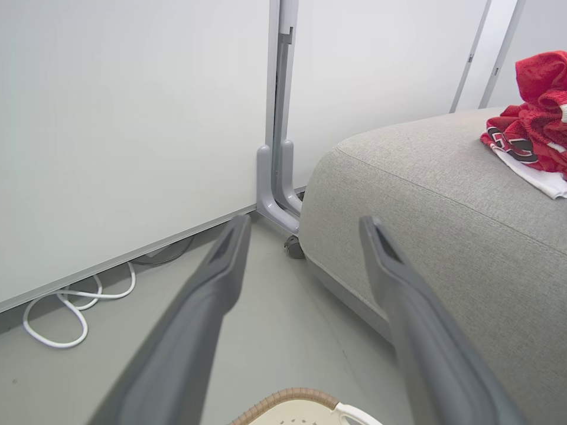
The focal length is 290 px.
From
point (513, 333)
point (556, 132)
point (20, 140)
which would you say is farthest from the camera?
point (20, 140)

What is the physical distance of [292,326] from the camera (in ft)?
1.88

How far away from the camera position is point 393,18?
2.535ft

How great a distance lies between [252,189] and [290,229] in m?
0.14

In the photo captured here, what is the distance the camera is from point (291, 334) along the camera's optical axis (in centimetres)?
55.9

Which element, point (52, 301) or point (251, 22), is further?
point (52, 301)

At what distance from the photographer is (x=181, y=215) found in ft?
2.15

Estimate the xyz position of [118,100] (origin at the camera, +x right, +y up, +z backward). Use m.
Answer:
(-0.262, 0.179, -0.475)

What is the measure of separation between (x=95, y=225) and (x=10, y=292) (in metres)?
0.16

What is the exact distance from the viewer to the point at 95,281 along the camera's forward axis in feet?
2.10

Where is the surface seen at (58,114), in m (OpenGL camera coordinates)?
(-0.325, 0.142, -0.435)

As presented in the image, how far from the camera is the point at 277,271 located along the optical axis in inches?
27.32

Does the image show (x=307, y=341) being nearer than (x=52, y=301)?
Yes

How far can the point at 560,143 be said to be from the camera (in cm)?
32.1

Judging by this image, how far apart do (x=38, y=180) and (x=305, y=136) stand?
1.869 ft

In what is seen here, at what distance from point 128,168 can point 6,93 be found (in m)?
0.19

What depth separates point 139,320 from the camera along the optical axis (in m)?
0.58

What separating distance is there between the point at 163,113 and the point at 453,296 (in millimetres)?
542

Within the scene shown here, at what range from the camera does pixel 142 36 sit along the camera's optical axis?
453 mm

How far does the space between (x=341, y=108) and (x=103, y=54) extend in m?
0.59

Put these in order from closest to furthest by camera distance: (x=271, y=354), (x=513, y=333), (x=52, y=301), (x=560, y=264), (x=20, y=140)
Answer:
1. (x=560, y=264)
2. (x=513, y=333)
3. (x=20, y=140)
4. (x=271, y=354)
5. (x=52, y=301)

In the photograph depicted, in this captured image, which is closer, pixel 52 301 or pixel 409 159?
pixel 409 159

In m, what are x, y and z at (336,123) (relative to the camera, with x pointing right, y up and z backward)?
(0.161, 0.269, -0.846)
